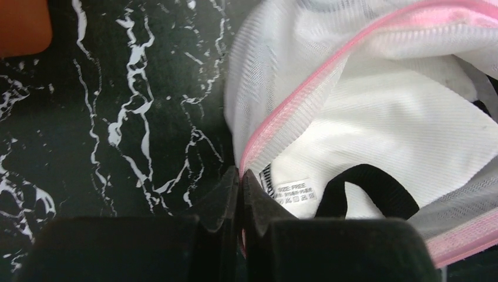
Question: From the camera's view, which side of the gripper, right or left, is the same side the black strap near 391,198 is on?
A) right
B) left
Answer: A

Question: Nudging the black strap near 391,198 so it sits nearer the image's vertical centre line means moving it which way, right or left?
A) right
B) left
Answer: B

